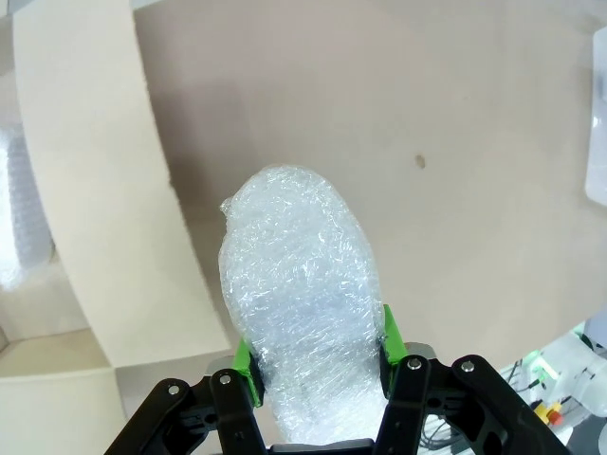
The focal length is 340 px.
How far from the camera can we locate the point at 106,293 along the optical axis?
0.805ft

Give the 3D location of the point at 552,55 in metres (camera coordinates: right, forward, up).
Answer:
(0.358, 0.349, 0.252)

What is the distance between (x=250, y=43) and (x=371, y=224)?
23.3cm

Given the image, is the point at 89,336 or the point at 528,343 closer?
the point at 89,336

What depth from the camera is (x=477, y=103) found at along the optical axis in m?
0.354

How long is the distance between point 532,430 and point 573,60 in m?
0.553

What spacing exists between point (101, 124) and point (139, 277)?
0.120m

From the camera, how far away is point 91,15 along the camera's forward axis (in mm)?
190

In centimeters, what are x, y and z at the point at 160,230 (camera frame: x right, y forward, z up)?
(-10.4, 23.6, 0.0)

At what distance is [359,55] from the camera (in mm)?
327

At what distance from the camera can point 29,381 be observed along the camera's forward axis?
0.870ft

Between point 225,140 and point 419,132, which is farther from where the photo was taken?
point 419,132

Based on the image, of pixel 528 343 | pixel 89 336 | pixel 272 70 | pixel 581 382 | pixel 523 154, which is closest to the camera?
pixel 272 70

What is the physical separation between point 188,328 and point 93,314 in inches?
3.45

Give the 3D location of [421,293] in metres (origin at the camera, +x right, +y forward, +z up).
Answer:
(0.148, 0.404, -0.077)

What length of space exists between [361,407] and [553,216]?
1.478 feet

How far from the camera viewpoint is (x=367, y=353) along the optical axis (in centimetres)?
12.4

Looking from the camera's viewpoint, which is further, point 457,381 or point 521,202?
point 521,202

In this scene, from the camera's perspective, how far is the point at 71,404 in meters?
0.260

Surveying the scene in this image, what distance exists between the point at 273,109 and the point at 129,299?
0.225 metres

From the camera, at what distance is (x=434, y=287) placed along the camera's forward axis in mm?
405

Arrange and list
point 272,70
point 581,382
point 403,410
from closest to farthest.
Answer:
1. point 403,410
2. point 272,70
3. point 581,382

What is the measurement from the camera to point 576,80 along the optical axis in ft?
1.187
